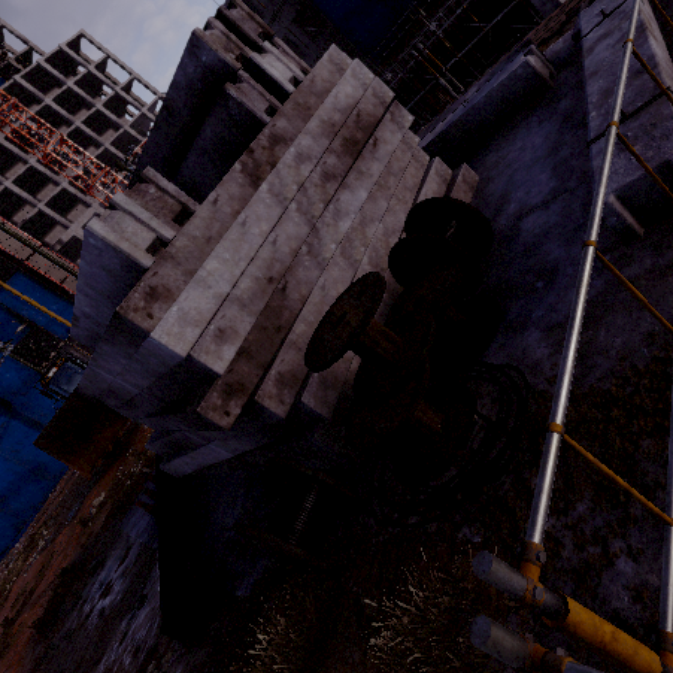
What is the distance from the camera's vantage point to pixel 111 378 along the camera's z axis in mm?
5246

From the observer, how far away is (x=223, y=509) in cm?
648

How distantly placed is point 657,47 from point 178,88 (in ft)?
14.5

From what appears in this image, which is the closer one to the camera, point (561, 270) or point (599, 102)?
point (561, 270)

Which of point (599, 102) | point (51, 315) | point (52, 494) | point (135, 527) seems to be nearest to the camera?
point (599, 102)

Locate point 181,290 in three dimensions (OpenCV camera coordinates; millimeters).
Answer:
(-1208, -375, 3749)

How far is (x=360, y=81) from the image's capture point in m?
5.26

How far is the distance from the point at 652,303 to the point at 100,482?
733 inches

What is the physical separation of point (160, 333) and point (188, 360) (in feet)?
1.00

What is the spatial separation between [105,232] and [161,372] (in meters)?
1.30

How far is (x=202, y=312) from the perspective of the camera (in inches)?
148

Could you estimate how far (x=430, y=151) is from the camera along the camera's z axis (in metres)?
7.24

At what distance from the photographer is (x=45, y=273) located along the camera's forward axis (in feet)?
178

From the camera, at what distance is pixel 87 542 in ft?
43.5

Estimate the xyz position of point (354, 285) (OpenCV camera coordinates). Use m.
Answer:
(0.15, -0.42, 3.78)

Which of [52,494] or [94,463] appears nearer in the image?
[94,463]

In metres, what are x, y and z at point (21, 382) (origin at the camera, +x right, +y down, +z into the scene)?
(-31.92, 4.50, 49.69)

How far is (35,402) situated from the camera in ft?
164

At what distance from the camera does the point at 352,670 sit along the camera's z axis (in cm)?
291

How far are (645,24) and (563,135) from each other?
1112 millimetres

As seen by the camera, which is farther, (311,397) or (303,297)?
(303,297)

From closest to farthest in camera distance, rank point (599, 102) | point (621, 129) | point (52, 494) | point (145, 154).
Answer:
point (621, 129) → point (599, 102) → point (145, 154) → point (52, 494)

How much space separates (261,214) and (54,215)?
206ft
